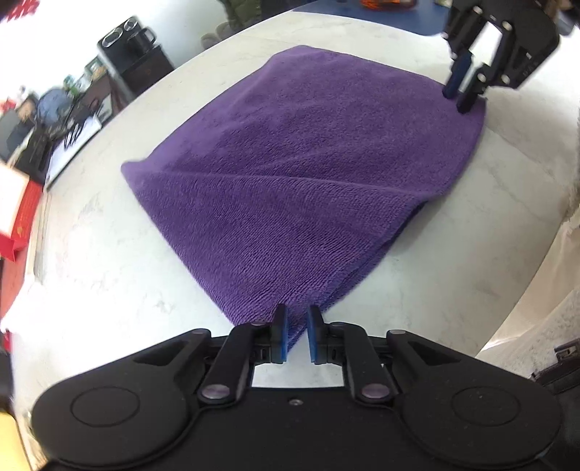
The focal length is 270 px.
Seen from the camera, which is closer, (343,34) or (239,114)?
(239,114)

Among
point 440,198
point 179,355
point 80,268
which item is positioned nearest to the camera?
point 179,355

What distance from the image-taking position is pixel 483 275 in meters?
0.143

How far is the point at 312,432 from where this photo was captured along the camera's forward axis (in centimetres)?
4.7

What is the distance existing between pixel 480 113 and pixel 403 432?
269mm

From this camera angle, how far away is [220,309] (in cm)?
17.1

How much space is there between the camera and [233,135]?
24.3cm

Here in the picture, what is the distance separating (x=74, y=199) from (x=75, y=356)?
0.837ft

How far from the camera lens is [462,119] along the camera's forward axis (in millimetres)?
192

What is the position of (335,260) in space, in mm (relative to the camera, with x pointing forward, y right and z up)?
(165, 25, -8)

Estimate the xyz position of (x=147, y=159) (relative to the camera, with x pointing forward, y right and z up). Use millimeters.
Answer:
(275, -176, 105)

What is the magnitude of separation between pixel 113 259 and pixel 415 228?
0.262 m

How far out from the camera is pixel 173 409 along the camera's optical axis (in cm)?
4.9

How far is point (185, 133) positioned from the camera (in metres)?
0.274

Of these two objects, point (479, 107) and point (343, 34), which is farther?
point (343, 34)

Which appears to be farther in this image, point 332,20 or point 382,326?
point 332,20

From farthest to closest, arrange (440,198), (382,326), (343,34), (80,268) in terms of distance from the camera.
(343,34)
(80,268)
(440,198)
(382,326)

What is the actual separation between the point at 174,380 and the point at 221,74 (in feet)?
1.322

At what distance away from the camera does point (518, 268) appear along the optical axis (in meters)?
0.136

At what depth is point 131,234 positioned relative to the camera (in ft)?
0.739

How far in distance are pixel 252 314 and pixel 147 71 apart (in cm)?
165.1

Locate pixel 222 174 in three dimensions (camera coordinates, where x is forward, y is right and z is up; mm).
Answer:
(218, -62, 62)

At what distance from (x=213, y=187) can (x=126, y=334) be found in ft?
0.461
